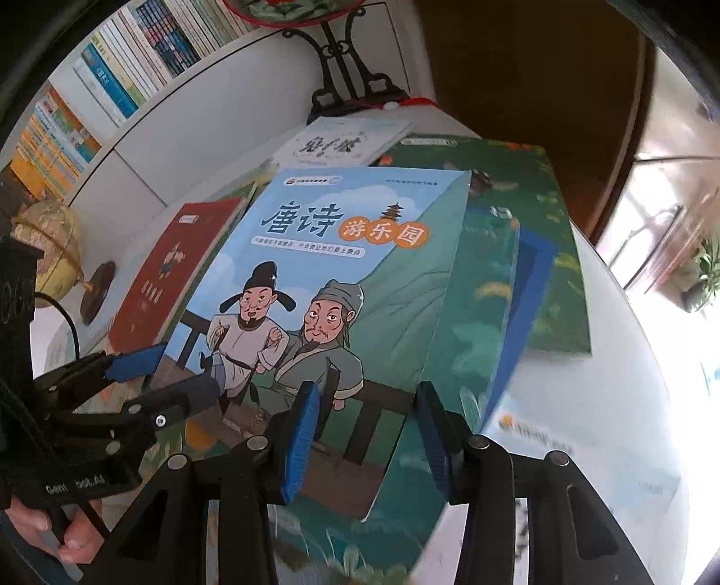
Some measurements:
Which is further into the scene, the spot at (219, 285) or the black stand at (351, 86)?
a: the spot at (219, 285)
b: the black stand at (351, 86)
b: the black stand at (351, 86)
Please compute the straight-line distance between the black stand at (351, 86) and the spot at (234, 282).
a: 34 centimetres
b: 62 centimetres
a: 34 centimetres
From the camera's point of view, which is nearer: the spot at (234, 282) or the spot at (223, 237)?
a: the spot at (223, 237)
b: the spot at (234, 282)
b: the spot at (234, 282)
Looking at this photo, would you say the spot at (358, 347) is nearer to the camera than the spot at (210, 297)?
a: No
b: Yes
b: Yes
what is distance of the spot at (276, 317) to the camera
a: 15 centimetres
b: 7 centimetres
a: 15 centimetres
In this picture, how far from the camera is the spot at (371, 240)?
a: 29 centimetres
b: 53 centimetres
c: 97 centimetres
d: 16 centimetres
d: 16 centimetres
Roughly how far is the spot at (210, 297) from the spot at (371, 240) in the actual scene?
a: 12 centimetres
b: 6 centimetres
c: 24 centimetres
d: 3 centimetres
a: 12 centimetres
